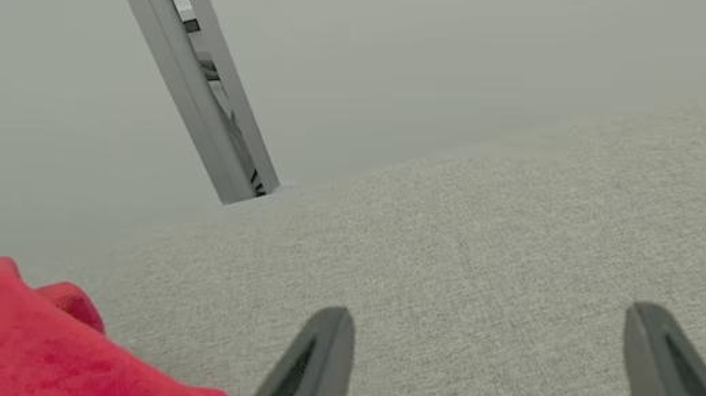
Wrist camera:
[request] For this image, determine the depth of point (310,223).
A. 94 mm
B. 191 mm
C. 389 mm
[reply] C
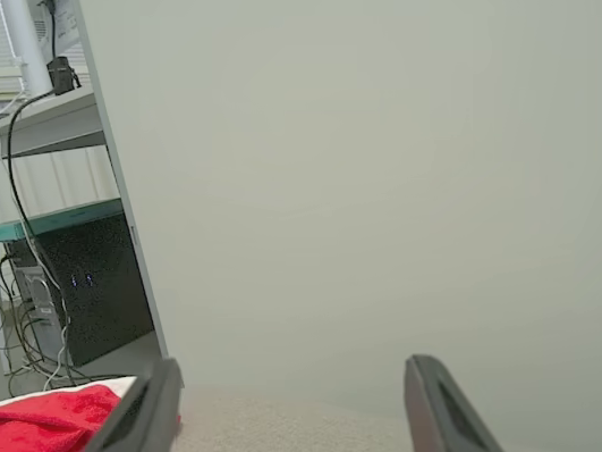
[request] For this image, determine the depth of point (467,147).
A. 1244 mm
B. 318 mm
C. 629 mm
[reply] C
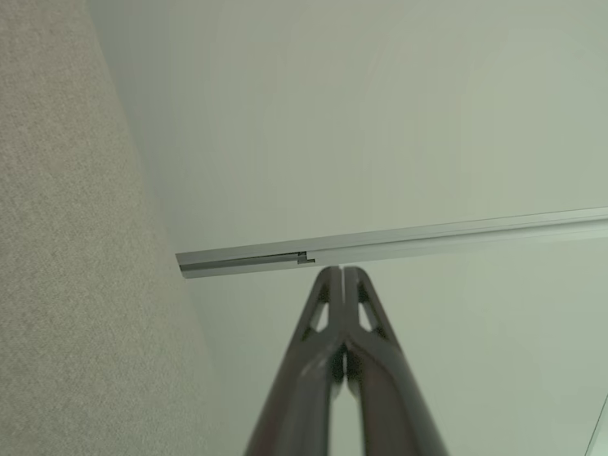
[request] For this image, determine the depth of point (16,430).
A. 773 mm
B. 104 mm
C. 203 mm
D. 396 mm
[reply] C
